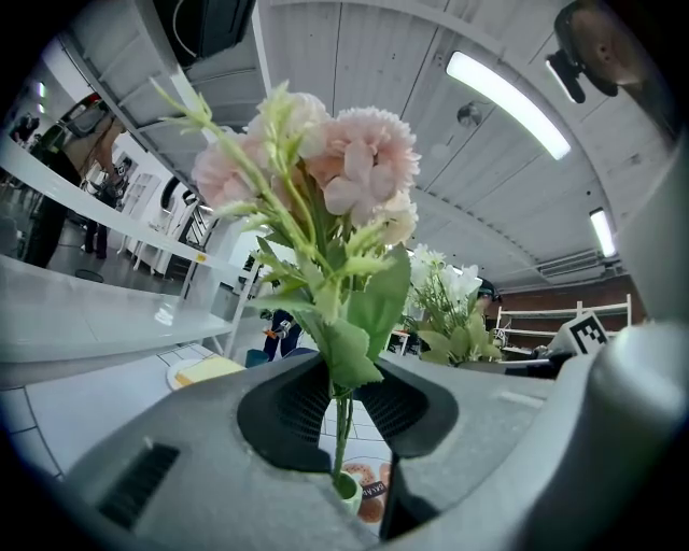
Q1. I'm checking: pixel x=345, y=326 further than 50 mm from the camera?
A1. Yes.

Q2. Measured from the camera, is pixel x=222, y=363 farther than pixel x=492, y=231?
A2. No.

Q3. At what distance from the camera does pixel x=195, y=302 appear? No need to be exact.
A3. 1163 mm.

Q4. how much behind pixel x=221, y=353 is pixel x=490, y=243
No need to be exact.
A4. 1449 mm.

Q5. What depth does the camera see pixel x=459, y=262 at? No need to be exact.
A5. 3688 mm.

